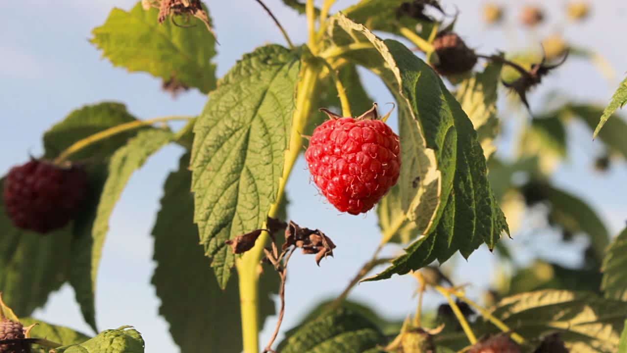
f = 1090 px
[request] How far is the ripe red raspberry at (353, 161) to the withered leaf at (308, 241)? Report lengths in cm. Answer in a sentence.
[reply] It's about 2 centimeters.
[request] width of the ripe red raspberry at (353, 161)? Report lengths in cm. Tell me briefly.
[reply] Roughly 2 centimeters.
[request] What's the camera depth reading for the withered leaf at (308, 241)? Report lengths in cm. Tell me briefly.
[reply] Roughly 22 centimeters from the viewpoint.
